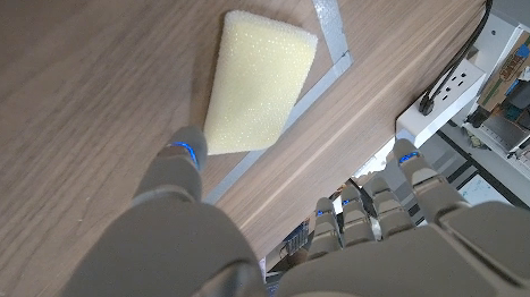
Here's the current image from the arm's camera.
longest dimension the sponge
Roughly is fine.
Roughly 98 mm.

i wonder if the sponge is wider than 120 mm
No.

